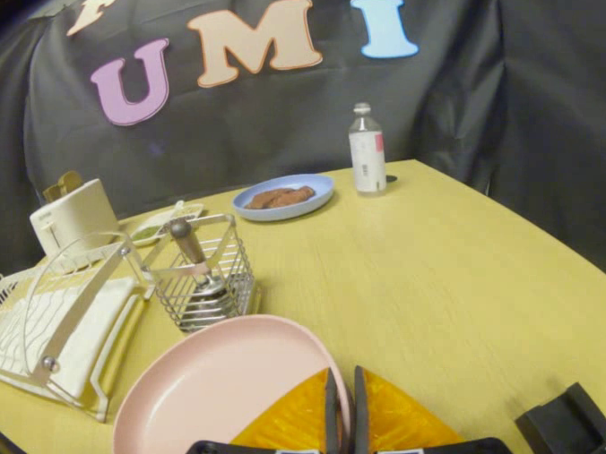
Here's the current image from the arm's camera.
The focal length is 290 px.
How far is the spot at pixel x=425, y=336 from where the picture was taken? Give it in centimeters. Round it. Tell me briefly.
Seen from the camera, the spot at pixel x=425, y=336 lies at a depth of 24 centimeters.
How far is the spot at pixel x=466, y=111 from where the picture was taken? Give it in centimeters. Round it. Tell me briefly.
Seen from the camera, the spot at pixel x=466, y=111 lies at a depth of 76 centimeters.
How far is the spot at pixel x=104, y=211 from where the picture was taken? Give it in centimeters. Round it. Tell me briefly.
Seen from the camera, the spot at pixel x=104, y=211 lies at a depth of 61 centimeters.
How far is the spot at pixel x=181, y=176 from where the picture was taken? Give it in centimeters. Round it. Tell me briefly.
Seen from the camera, the spot at pixel x=181, y=176 lies at a depth of 85 centimeters.
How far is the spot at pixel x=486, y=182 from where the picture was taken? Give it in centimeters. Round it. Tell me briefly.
Seen from the camera, the spot at pixel x=486, y=182 lies at a depth of 87 centimeters.
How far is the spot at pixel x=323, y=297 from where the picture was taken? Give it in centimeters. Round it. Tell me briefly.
Seen from the camera, the spot at pixel x=323, y=297 lies at a depth of 33 centimeters.
